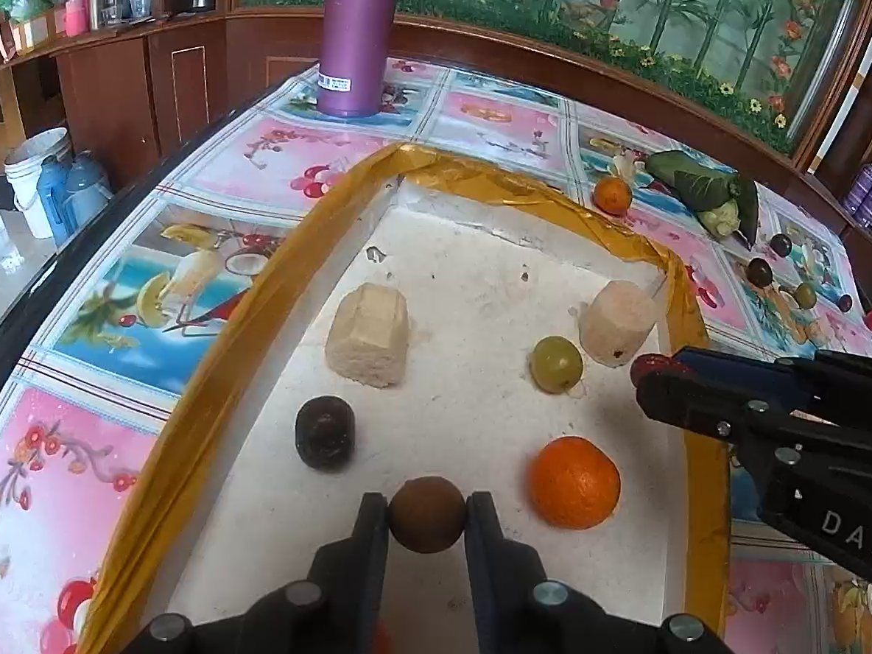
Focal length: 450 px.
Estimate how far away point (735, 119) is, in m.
0.92
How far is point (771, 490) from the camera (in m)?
0.08
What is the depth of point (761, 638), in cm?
14.5
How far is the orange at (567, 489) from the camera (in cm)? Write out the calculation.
Physical size ≈ 3.3 cm
Endpoints: (539, 518), (604, 453)
Size in the image = √((604 − 539)² + (518 − 453)²) = 92 px
Distance from the camera = focal length × physical size ÷ size in the image = 450 × 3.3 ÷ 92 = 16.1 cm
